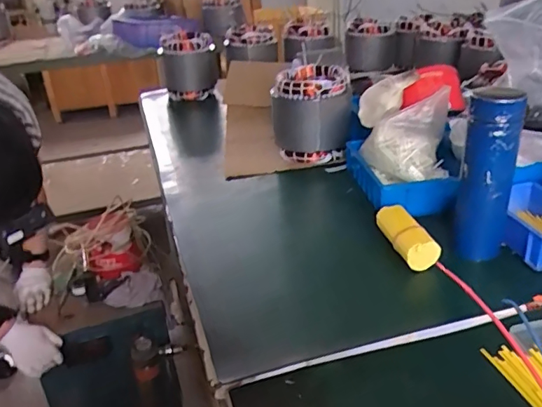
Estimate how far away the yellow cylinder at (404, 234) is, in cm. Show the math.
Opposite edges: (381, 208), (432, 265)
Physical size ≈ 10.7 cm
Size in pixels = √((432 - 381)² + (265 - 208)²) = 76 px
Focal length ≈ 500 px
Distance from the camera = focal length × physical size / size in pixels = 500 × 10.7 / 76 = 70.4 cm
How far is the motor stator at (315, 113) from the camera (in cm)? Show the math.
Opposite edges: (310, 63), (310, 163)
Physical size ≈ 20.0 cm
Size in pixels = 163 - 63 = 100 px
Distance from the camera = focal length × physical size / size in pixels = 500 × 20.0 / 100 = 100.0 cm
